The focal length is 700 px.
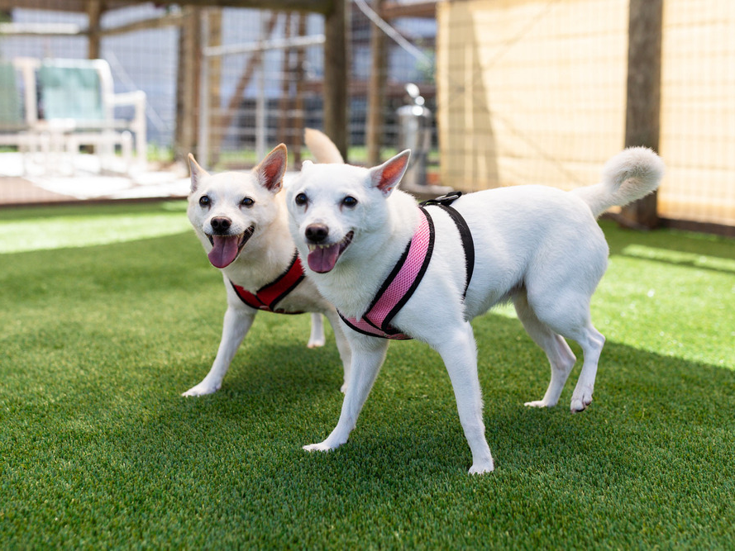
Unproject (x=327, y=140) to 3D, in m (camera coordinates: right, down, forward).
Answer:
(-0.15, -0.52, 2.69)

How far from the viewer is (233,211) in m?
2.05

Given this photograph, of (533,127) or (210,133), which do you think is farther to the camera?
(210,133)

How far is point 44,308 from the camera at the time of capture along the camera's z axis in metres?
3.27

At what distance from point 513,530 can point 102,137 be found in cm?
801

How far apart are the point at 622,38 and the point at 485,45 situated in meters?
1.27

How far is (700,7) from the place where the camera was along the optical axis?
16.0 ft

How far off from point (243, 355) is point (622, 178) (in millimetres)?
1526

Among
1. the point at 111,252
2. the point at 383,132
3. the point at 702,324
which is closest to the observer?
the point at 702,324

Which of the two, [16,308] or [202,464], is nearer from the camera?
[202,464]

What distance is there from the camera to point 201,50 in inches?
322

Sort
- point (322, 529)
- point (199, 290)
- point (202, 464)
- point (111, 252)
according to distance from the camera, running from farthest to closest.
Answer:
point (111, 252), point (199, 290), point (202, 464), point (322, 529)

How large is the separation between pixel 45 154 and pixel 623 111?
6.53m

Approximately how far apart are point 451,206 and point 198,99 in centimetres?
708

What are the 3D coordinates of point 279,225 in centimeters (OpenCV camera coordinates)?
(-28, -16, 223)

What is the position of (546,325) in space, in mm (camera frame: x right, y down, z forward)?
(541, 152, 2102)

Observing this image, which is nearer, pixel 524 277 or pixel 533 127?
pixel 524 277

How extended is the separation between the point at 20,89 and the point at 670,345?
8811 millimetres

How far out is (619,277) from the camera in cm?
390

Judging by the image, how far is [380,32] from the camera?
7.36m

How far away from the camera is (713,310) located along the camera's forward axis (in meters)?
3.20

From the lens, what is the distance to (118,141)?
8.54 metres

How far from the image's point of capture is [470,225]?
6.02 ft
